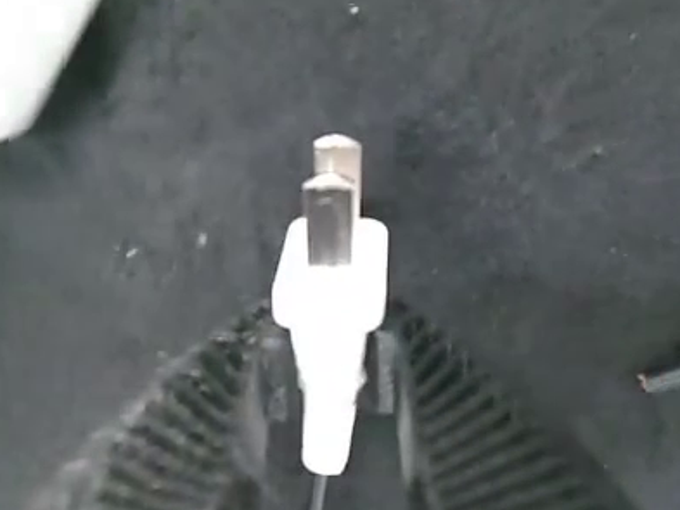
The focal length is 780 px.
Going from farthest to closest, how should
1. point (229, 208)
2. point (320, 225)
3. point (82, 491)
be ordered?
1. point (229, 208)
2. point (320, 225)
3. point (82, 491)

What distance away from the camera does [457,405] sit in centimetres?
10.4

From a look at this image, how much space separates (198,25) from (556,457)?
0.083m

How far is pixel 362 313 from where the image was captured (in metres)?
0.120

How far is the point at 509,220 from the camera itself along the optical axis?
13.4 cm

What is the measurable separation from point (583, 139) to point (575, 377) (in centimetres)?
4.5

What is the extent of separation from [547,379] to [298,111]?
6.6 centimetres

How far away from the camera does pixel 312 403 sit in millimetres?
126

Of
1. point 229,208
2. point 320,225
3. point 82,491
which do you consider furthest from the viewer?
point 229,208

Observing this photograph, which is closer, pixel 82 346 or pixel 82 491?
pixel 82 491

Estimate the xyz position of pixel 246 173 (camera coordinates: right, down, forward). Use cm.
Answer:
(-1.6, -1.4, 13.2)

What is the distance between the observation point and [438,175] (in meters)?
0.132

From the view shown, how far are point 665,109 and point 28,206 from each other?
108mm

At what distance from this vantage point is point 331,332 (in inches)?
4.74

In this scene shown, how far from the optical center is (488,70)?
0.126m

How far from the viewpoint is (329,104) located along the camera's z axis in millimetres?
128

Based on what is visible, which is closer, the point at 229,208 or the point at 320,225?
the point at 320,225

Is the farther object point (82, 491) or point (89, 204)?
point (89, 204)

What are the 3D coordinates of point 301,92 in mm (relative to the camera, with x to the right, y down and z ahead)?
(-6, -27, 128)

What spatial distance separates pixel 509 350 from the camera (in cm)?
14.2

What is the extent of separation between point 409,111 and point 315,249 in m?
0.030

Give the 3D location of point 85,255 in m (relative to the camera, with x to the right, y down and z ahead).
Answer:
(-0.043, 0.000, 0.138)
